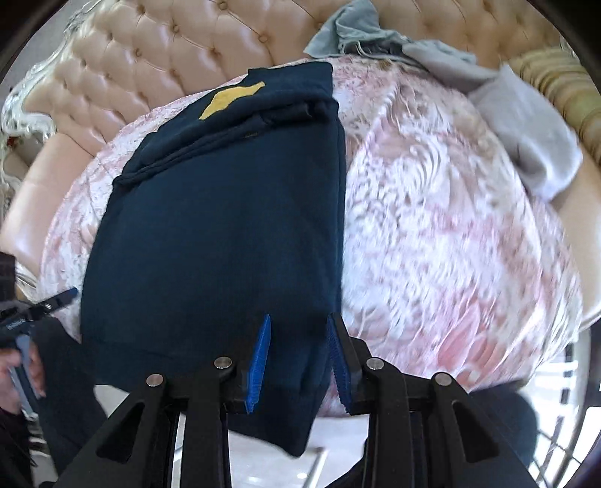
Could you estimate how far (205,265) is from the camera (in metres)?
0.156

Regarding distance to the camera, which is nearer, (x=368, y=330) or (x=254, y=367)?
(x=254, y=367)

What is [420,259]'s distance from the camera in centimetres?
14.2

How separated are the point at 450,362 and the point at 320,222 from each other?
0.126 m

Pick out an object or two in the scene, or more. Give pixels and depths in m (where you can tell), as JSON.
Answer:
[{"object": "sweatshirt", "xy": [225, 225], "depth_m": 0.165}, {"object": "tufted headboard", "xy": [150, 64]}, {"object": "striped cushion", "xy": [564, 86]}]

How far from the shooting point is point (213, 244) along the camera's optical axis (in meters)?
0.162

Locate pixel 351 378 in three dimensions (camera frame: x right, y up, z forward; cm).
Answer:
(1.9, -4.2, 7.1)

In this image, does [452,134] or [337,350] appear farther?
[452,134]

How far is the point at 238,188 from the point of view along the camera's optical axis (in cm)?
17.8

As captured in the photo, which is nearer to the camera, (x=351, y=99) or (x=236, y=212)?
(x=236, y=212)

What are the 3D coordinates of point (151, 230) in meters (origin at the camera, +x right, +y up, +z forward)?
(-0.137, 0.025, 0.188)

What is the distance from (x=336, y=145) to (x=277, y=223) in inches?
3.40

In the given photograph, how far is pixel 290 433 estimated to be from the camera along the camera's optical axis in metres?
0.105

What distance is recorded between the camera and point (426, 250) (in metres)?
0.145

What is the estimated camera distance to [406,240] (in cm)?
15.1

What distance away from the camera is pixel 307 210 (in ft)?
0.509

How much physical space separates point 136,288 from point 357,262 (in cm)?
18.3

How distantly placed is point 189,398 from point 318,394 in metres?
0.080
